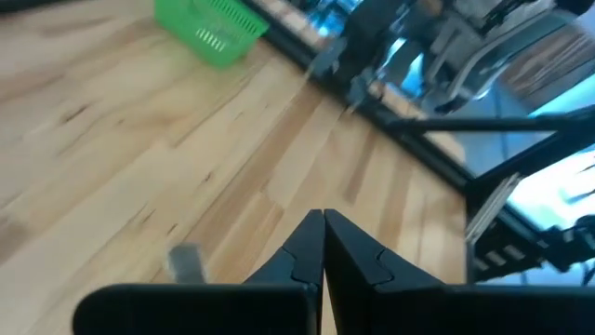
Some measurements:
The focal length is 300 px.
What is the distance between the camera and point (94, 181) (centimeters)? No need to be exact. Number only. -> 30
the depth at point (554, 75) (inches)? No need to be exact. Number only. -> 151
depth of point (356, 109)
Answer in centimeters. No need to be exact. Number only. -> 59
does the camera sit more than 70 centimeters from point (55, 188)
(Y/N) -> N
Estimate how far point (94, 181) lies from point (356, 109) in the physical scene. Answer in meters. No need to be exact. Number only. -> 0.45
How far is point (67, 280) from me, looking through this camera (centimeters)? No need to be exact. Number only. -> 25
